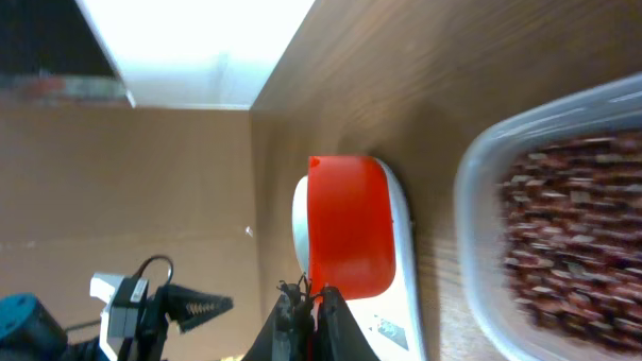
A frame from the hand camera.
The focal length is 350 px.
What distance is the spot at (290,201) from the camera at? 30.3 in
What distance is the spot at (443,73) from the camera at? 11.9 in
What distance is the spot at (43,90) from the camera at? 39.4 in
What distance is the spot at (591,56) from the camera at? 7.5 in
